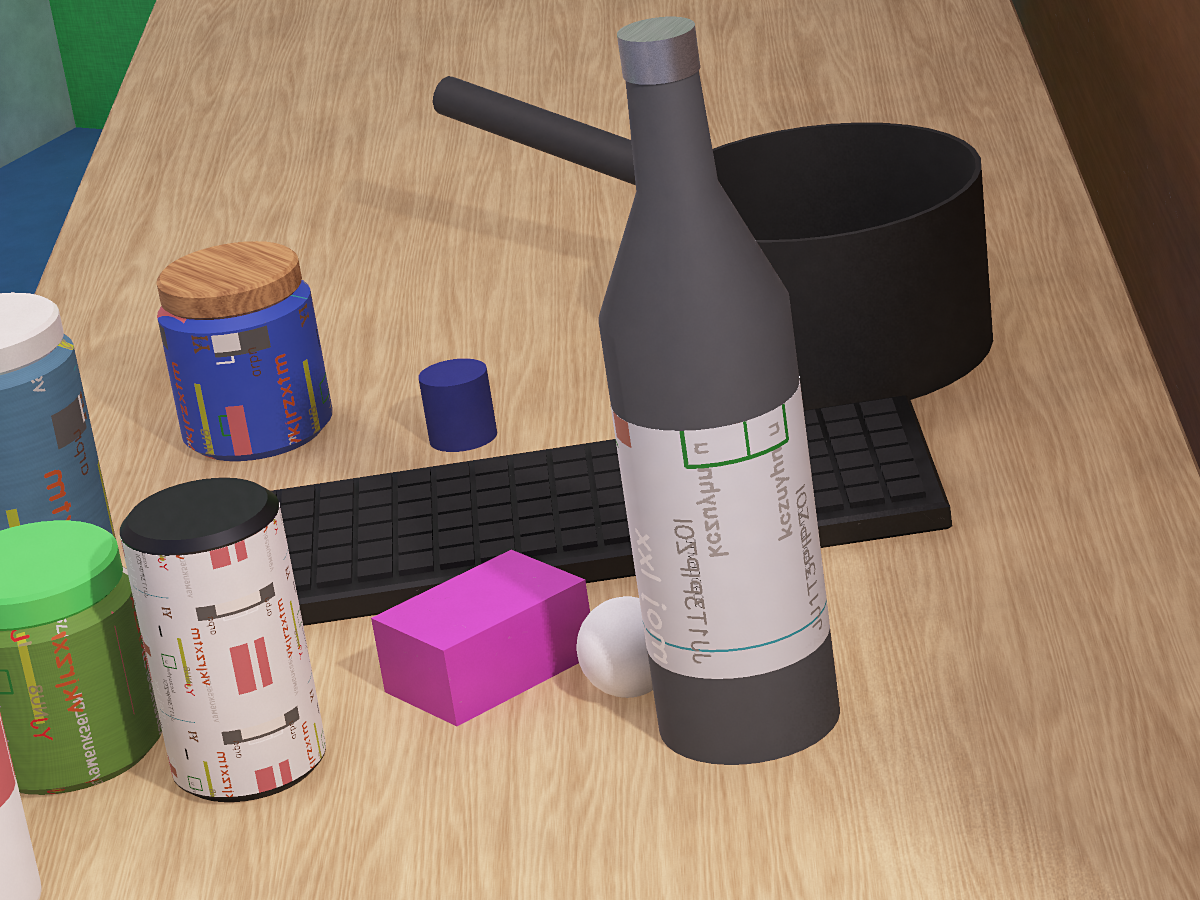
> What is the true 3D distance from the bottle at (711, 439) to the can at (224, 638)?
Best guess: 0.22 m.
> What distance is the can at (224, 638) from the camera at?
About 1.36 m.
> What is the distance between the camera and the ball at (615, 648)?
1.40 m from the camera.
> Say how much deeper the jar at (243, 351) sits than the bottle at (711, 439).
The jar at (243, 351) sits 0.38 m further back.
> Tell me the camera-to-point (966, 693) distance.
1.39 m or so.
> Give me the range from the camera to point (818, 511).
Around 1.54 m.
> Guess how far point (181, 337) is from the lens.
Roughly 1.69 m.
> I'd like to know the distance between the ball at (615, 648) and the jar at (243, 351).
Close to 0.36 m.
